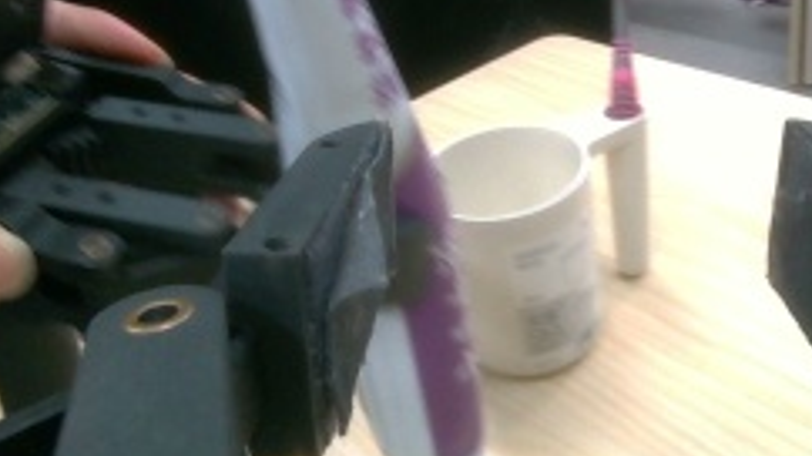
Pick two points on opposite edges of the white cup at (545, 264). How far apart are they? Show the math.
Real size ≈ 11.1 cm
Edges: (539, 130), (551, 371)
Apparent size = sqrt((551 - 539)^2 + (371 - 130)^2) = 241 px
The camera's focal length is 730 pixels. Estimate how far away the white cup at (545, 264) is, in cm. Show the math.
Distance = focal length * real size / apparent size = 730 * 11.1 / 241 = 33.6 cm
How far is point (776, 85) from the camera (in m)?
1.775
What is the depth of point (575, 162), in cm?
33.1
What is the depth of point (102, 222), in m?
0.150
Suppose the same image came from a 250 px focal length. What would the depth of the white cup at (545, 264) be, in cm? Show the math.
Distance = focal length * real size / apparent size = 250 * 11.1 / 241 = 11.5 cm
